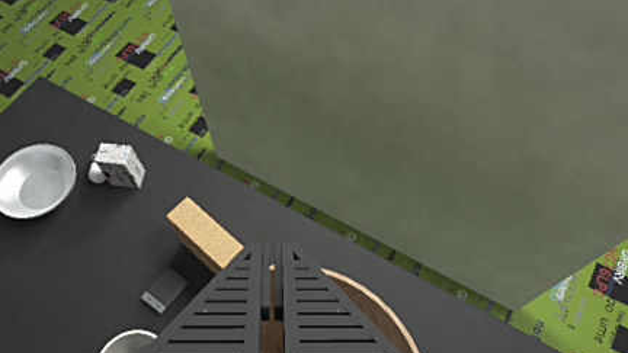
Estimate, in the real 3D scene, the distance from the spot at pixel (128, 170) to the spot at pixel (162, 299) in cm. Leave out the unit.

16.8

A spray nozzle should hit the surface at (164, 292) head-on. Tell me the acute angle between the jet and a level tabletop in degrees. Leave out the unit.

89

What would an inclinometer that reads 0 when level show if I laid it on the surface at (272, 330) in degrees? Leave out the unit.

75

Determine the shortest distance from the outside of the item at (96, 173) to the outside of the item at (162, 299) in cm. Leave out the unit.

15.6

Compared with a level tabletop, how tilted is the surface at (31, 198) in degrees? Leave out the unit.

0

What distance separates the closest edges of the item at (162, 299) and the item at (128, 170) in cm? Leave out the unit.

12.4

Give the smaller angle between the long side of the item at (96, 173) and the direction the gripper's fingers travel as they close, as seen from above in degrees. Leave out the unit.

72

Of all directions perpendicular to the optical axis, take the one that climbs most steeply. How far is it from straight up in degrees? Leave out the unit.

60

